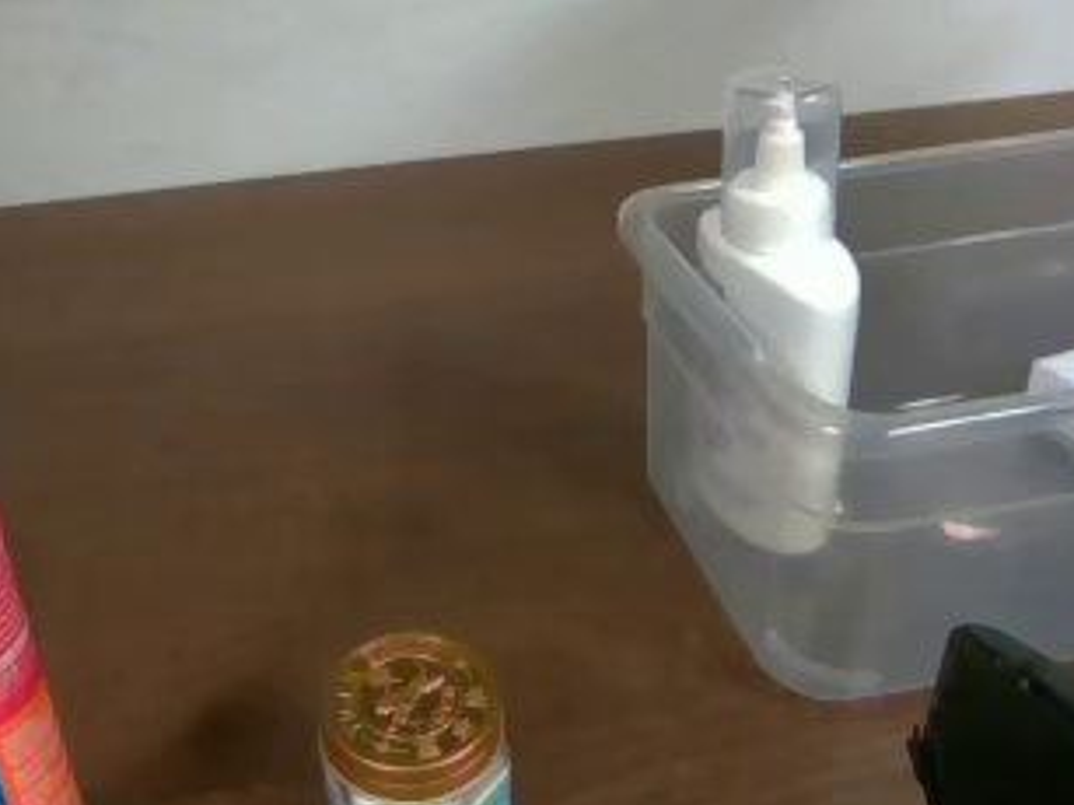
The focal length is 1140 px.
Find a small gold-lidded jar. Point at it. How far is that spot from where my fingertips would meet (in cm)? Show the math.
Where the fingertips would meet: at (376, 696), depth ~ 9.5 cm
Small gold-lidded jar: at (411, 715), depth ~ 24.1 cm
Ahead = object depth - fingertip depth = 24.1 - 9.5 = 14.6 cm
Right of the fingertips ~ 0.6 cm
Down from the fingertips ~ 5.6 cm
Distance = sqrt(ahead**2 + right**2 + down**2) = sqrt(14.6**2 + 0.6**2 + 5.6**2) = 15.6 cm
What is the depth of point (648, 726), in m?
0.297
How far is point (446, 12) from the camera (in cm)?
59.8
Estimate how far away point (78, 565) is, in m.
0.364
